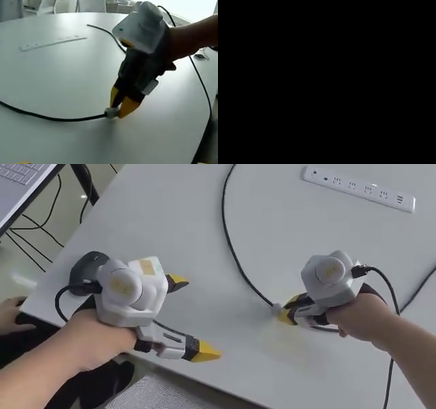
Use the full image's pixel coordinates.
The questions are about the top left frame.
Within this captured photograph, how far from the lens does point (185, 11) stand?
82.00 inches

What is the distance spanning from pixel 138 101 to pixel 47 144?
0.555 feet

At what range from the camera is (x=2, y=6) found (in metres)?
0.782

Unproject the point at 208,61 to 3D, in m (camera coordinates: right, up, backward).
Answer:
(0.658, 0.157, -0.861)

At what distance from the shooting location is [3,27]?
0.689 meters

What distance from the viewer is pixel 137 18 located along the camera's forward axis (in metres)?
0.202

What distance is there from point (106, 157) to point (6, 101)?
0.235m

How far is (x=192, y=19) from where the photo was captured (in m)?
2.038

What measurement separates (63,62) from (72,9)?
3.735 metres

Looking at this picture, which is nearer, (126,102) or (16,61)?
(126,102)

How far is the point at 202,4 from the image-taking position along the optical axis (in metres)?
1.813

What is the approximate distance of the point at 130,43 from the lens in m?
0.222

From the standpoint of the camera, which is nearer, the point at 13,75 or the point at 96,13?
the point at 13,75

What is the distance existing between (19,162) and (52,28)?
70.4 centimetres

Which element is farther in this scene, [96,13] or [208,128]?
[96,13]

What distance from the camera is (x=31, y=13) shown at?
2.554 m

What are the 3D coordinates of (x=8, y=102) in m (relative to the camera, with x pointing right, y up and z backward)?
(-0.212, -0.038, -0.268)
